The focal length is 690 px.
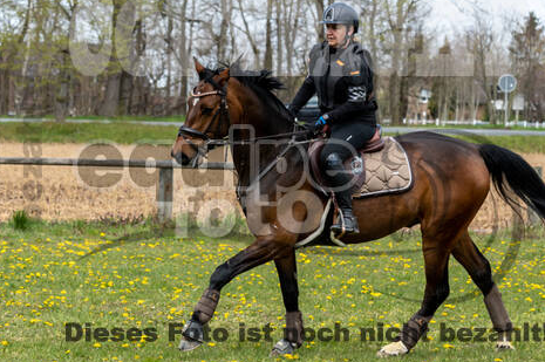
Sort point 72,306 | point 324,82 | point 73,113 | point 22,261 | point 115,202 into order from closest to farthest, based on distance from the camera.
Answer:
point 324,82, point 72,306, point 22,261, point 115,202, point 73,113

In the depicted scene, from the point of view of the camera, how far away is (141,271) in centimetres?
923

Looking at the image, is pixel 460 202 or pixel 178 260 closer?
pixel 460 202

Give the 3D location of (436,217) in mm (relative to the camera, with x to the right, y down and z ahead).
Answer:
(1469, 326, 6148)

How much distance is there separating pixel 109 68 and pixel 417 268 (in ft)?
70.5

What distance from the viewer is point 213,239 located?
11951 millimetres

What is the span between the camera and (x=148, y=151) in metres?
20.7

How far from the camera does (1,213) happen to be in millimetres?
13088

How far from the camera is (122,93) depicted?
120 feet

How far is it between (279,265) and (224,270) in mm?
676

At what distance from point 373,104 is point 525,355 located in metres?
2.52

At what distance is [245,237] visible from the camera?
12.0 meters

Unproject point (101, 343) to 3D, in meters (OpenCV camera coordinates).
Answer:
(-1.47, 1.40, 6.07)

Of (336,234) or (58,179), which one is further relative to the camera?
(58,179)

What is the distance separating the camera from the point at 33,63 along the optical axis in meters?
27.9

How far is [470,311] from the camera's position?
7.53 meters

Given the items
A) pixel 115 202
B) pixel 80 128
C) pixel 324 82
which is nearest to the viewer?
pixel 324 82

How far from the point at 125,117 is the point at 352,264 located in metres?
24.3

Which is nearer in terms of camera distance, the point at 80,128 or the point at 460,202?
the point at 460,202

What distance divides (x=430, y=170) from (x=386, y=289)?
2735 millimetres

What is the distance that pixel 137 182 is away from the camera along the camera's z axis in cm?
1600

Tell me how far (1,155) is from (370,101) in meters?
15.2

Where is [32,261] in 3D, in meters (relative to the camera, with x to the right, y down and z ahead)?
(-3.23, 1.08, 9.51)
